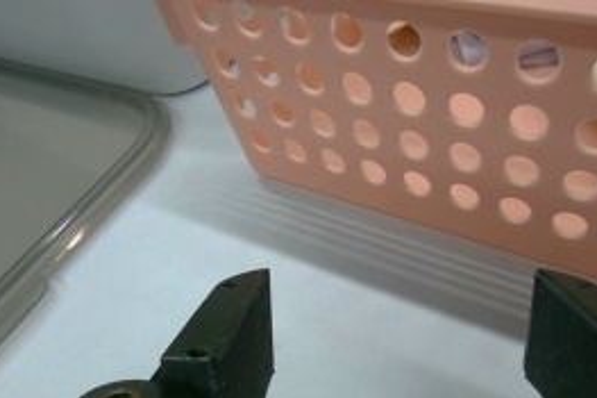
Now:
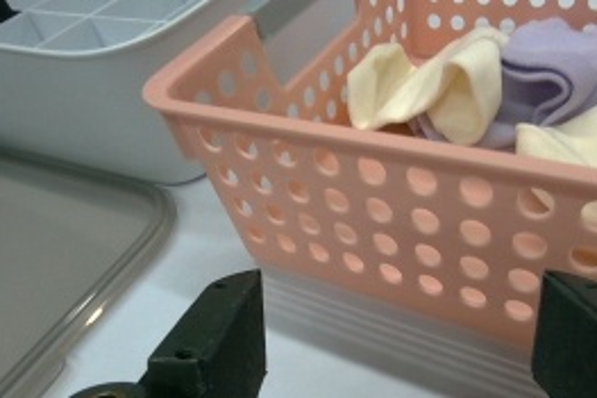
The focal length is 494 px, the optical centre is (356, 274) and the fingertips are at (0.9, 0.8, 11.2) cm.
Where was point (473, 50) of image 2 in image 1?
out of view
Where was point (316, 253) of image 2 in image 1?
[330, 162]
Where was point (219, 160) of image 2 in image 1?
[215, 43]
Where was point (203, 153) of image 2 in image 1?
[196, 35]
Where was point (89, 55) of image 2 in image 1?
out of view
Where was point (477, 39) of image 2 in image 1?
out of view
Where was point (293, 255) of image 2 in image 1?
[304, 166]
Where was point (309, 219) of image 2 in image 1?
[323, 118]
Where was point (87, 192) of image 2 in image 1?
[71, 103]
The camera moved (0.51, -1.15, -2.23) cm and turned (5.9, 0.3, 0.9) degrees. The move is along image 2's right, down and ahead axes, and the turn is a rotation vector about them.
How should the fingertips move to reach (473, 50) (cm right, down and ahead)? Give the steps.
In image 1: out of view, so can't triangulate
Depth ≈ 20.4 cm
Right of the camera = (x - centre x) · depth / focal length = (473 - 356) · 20.4 / 494 = 4.8 cm
Down from the camera = (y - centre y) · depth / focal length = (50 - 274) · 20.4 / 494 = -9.3 cm
Offset = (right, down, depth) - fingertips = (4.8, -9.3, 20.4) - (0.9, 0.8, 11.2) = (3.9, -10.1, 9.2) cm
Between the fingers? no
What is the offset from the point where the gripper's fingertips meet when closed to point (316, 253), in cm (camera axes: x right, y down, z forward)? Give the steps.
In image 1: (330, 162)
Lens distortion: small
Without the rotation = (330, 162) rotated by (-5.9, -0.3, -0.9) degrees = (327, 215)
Shift in y = 215 - 253 = -38 px
Pixels from centre = 215 - 274 = -59 px
Depth = (focal length · move down - pixels from centre · move ahead) / shift = (494 · (-1.15) - (-59) · (-2.23)) / (-38) = (-568.1 - 131.57) / (-38) = -699.67 / (-38) = 18.4 cm
Right of the camera = (x - centre x) · depth / focal length = (316 - 356) · 18.4 / 494 = -1.5 cm
Down from the camera = (y - centre y) · depth / focal length = (253 - 274) · 18.4 / 494 = -0.8 cm
Offset = (right, down, depth) - fingertips = (-1.5, -0.8, 18.4) - (0.9, 0.8, 11.2) = (-2.4, -1.6, 7.2) cm
Between the fingers? no
